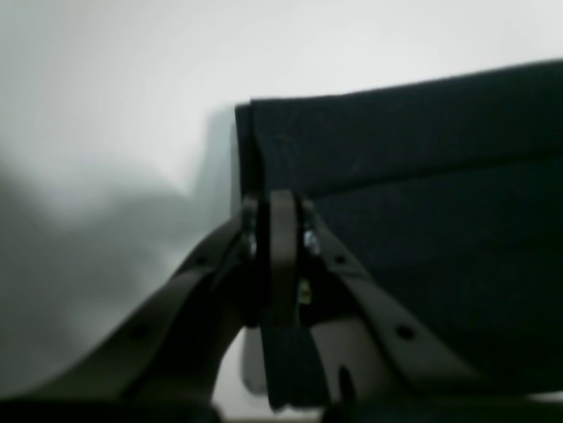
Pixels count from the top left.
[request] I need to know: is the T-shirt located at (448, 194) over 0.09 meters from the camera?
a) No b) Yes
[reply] b
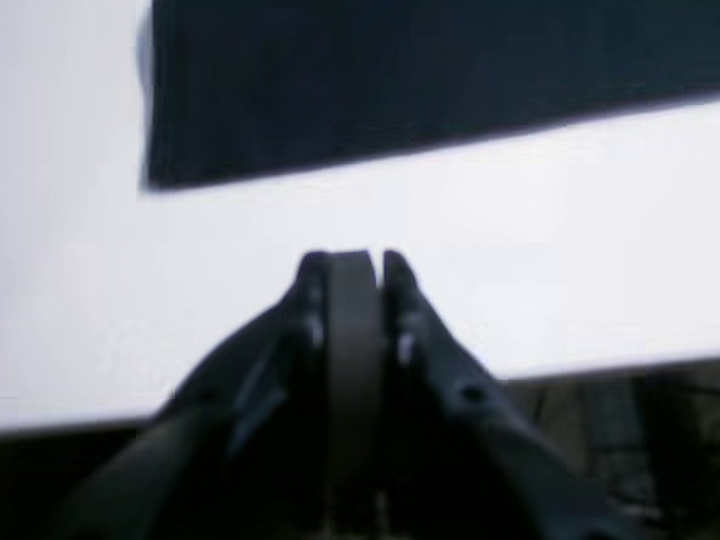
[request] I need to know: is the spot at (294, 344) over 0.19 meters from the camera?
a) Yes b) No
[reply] b
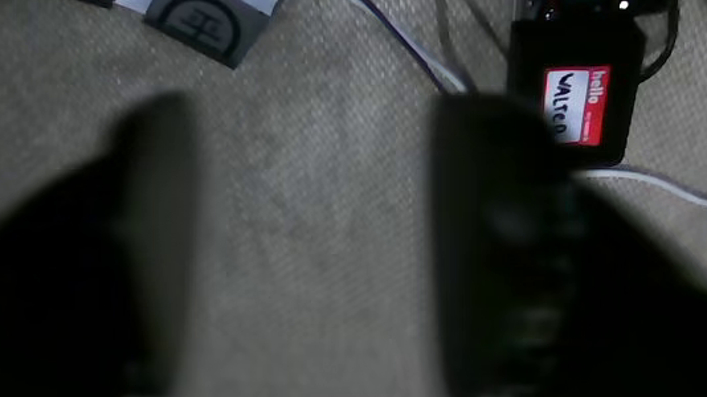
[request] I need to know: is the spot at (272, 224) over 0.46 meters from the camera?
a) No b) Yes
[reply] b
